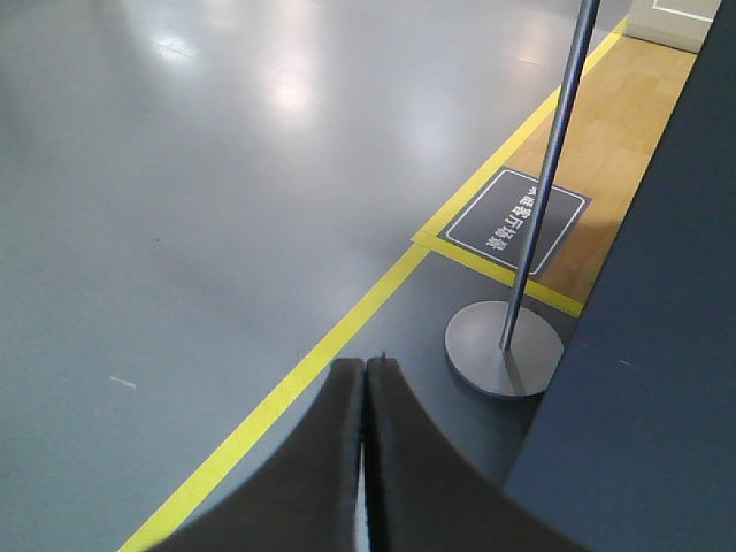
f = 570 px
Would pixel [82, 237] be farther from the viewpoint than pixel [68, 503]?
A. Yes
B. No
A. Yes

What is the direct line distance between pixel [68, 503] and pixel [547, 239]?
A. 1.31 m
B. 2.50 m
A. 1.31 m

how far away is pixel [582, 235] from the camera in this shot
A. 4.65 m
B. 0.97 m
C. 2.76 m
D. 1.64 m
D. 1.64 m

Is pixel [316, 109] nearer the camera than pixel [124, 202] is?
A. Yes
B. No
B. No

